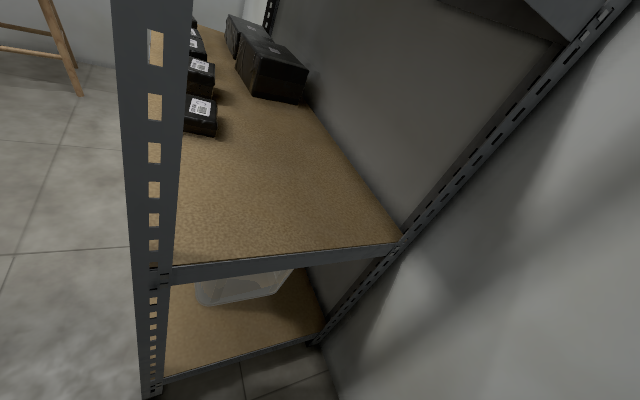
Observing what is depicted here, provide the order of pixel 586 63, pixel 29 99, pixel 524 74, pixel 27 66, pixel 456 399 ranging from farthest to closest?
1. pixel 27 66
2. pixel 29 99
3. pixel 456 399
4. pixel 524 74
5. pixel 586 63

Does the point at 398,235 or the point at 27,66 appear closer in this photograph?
the point at 398,235

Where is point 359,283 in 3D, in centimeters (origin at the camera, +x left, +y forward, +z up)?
(-9.7, 65.0, -20.5)

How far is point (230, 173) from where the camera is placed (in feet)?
1.54

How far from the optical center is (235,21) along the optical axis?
95.8 centimetres

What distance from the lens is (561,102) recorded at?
1.095 ft

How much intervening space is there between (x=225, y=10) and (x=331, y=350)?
71.65 inches

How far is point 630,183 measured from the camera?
284 millimetres

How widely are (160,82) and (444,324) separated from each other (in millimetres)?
526

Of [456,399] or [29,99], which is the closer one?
[456,399]

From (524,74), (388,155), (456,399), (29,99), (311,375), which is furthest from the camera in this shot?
(29,99)

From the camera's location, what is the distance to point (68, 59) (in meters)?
1.15

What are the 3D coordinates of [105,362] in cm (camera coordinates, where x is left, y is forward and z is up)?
(48.7, 60.1, -36.9)

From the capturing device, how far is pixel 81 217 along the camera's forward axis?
2.707ft

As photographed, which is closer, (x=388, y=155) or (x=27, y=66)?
(x=388, y=155)

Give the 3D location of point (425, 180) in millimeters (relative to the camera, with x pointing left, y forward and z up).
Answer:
(-199, 501, 37)

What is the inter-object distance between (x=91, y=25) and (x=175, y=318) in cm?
163.9

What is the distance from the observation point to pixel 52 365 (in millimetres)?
566

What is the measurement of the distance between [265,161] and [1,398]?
0.68 meters

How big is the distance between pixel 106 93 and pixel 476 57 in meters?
1.65

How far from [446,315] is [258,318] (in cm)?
46.7

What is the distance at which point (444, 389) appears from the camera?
46.4 cm

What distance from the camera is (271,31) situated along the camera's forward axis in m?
1.17
